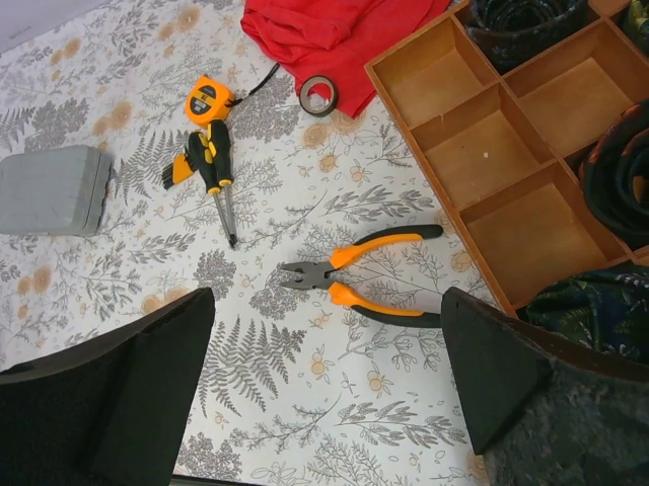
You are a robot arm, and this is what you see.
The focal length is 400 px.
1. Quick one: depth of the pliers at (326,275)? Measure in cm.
38.3
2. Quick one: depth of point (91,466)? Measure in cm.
7.4
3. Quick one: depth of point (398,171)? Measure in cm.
39.0
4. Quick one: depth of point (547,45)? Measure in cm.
30.5
